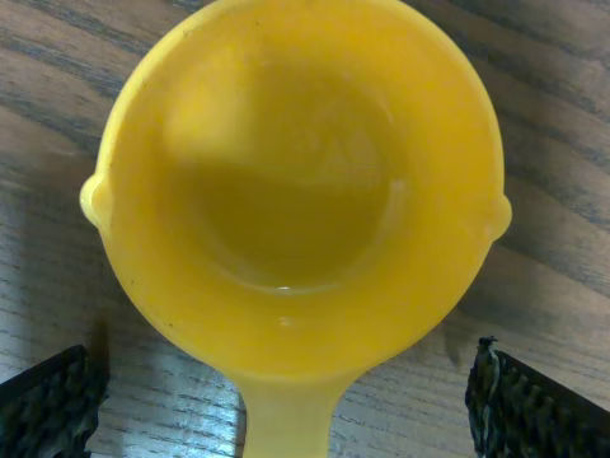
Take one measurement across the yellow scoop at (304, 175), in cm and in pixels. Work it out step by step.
Physical span ≈ 7.1 cm
Edge pixels: (166, 338), (433, 24)
Span in the image = sqrt((433 - 166)^2 + (338 - 24)^2) = 412 px
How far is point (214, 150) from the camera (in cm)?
8.9
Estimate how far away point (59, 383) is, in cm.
8.2
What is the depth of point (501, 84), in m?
0.101
